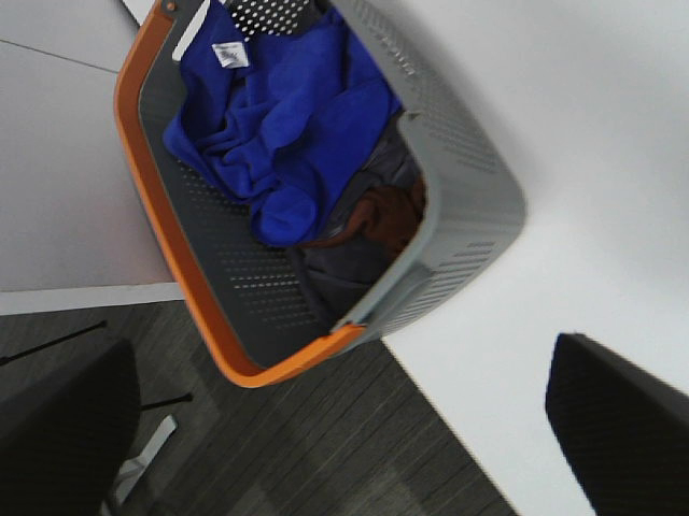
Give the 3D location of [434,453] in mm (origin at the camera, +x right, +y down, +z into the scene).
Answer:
(234, 557, 1360)

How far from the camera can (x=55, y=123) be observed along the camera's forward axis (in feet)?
2.098

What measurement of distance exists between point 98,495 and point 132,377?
23 mm

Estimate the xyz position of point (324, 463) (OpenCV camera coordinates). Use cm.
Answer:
(-5.3, 68.2, 158.8)

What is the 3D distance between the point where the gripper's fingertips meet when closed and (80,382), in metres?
0.053

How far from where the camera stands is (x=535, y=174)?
484 mm

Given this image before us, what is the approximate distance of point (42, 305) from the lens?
41.7 cm

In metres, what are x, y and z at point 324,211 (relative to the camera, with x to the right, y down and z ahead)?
(-0.019, -0.024, 0.555)

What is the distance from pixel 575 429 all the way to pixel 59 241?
0.495 m

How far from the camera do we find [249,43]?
60.3 cm

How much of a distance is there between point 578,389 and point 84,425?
0.095 m

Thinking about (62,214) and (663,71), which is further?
(62,214)

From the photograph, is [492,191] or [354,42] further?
[354,42]

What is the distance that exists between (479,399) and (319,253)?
0.705ft

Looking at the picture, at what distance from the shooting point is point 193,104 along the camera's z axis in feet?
1.928

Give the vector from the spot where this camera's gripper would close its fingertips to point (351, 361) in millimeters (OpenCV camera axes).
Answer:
(26, 333, 1401)

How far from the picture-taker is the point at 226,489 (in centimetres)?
187.2

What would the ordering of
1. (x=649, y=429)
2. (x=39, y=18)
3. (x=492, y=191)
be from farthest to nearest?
(x=39, y=18) → (x=492, y=191) → (x=649, y=429)

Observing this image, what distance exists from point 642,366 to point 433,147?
249 mm

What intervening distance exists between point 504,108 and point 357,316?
0.268m

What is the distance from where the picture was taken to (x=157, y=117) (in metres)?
0.599

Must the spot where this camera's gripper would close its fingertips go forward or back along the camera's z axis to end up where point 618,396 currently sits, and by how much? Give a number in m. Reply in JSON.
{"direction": "back", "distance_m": 0.026}

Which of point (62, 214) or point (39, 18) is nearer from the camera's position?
point (62, 214)

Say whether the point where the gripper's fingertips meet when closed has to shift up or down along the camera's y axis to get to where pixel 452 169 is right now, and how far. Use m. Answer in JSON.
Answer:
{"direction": "up", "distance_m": 0.077}

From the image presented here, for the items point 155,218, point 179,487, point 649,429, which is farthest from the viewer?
point 179,487

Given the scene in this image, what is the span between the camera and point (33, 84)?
26.40 inches

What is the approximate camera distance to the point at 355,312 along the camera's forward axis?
36.5 cm
